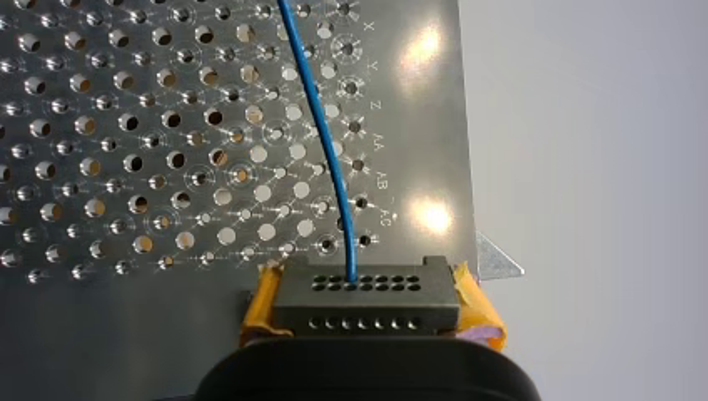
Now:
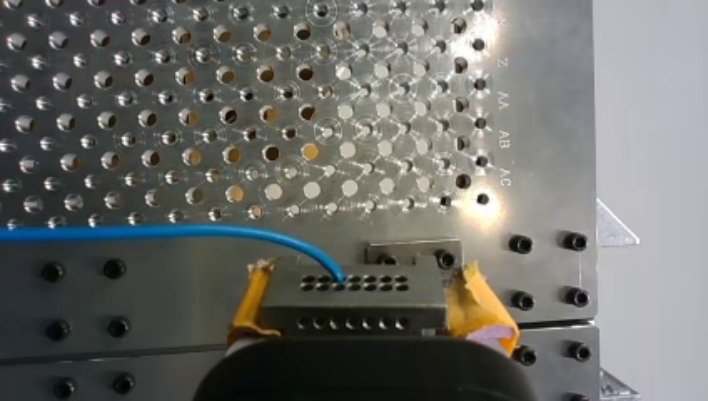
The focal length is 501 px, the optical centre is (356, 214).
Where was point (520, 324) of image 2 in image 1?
hidden
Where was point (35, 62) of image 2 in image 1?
out of view
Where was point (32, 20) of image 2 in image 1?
out of view
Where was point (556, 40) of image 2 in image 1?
[428, 83]
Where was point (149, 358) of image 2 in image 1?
out of view
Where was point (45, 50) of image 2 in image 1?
out of view
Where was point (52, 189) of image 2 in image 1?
out of view
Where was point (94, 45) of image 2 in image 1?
out of view
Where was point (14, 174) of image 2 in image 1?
out of view
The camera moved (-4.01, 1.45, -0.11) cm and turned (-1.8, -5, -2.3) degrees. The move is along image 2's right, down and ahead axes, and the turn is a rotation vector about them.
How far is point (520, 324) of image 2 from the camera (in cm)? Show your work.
Same point in image 1: hidden, so can't triangulate
Depth ≈ 27.5 cm
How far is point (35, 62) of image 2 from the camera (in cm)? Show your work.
Same point in image 1: out of view, so can't triangulate
Depth ≈ 24.9 cm
